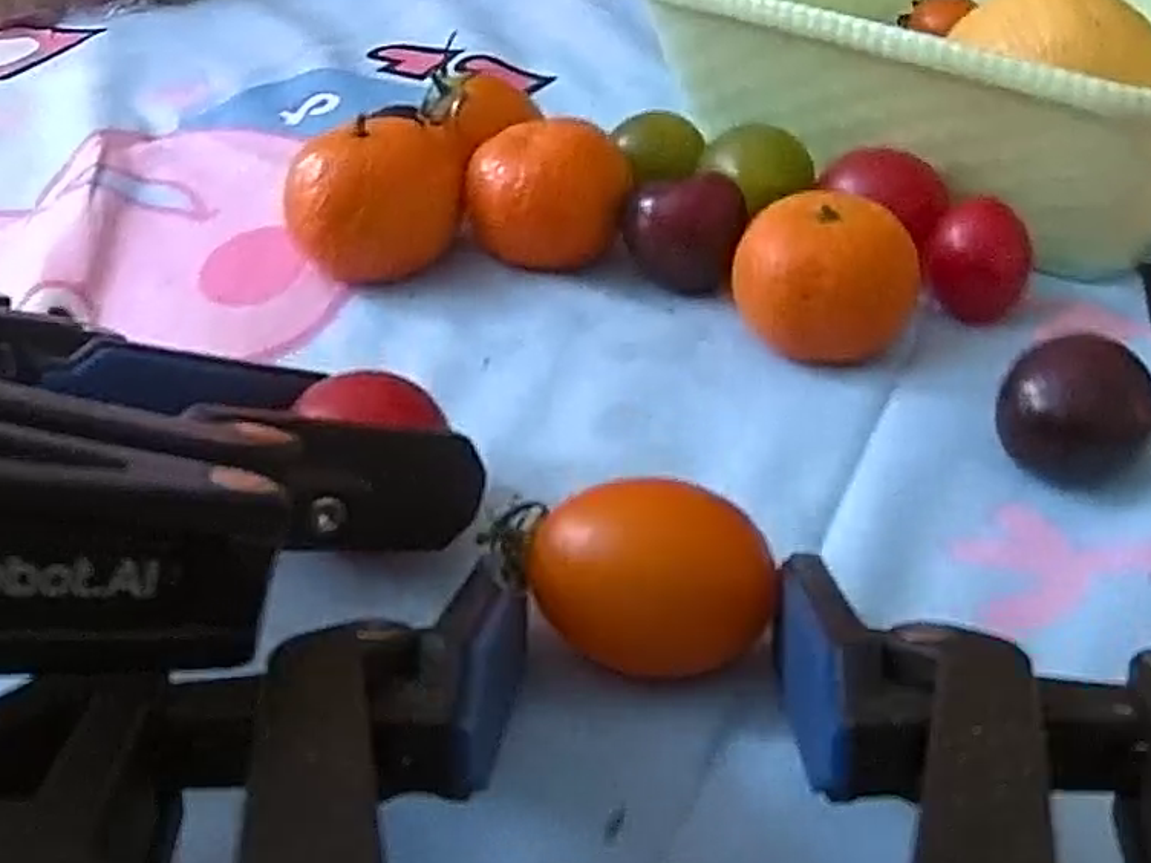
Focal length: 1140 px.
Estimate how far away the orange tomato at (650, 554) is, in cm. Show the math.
True size ≈ 2.6 cm
Edge pixels: (650, 478), (650, 681)
Size in pixels = 681 − 478 = 203 px
Depth = focal length × true size / size in pixels = 1140 × 2.6 / 203 = 14.6 cm
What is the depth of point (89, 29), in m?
0.446
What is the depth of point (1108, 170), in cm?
24.2
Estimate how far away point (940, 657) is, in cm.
9.3
